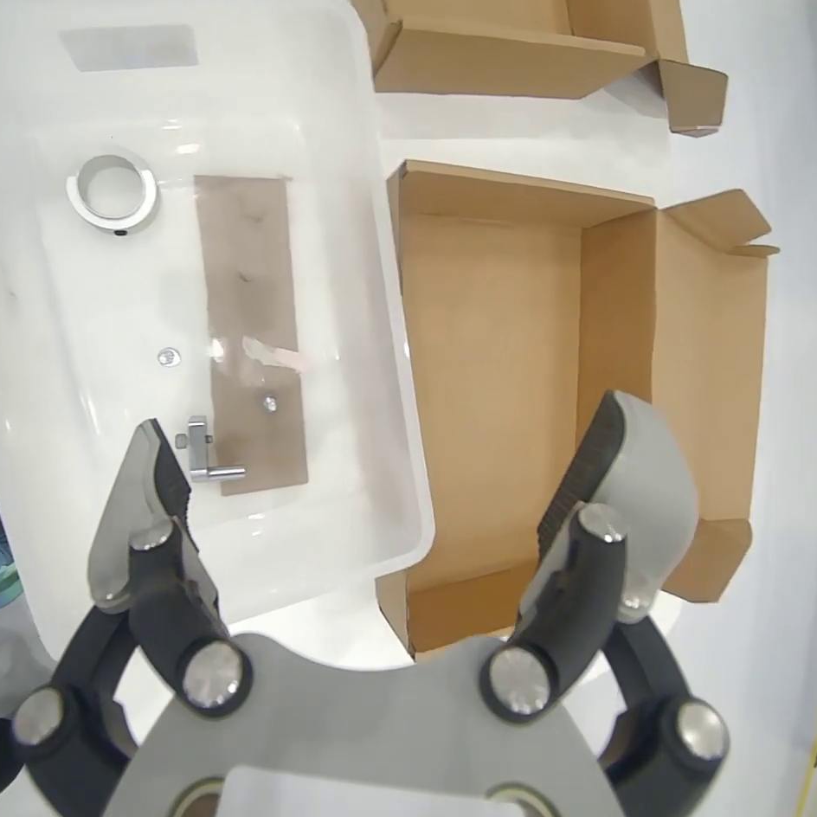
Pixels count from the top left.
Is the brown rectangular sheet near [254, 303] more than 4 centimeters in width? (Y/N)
Y
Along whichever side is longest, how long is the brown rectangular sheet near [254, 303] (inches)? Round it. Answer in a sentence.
Tip to tip, the brown rectangular sheet near [254, 303] measures about 8 inches.
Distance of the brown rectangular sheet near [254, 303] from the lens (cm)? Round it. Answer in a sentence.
The brown rectangular sheet near [254, 303] has a depth from the camera of 28 centimeters.
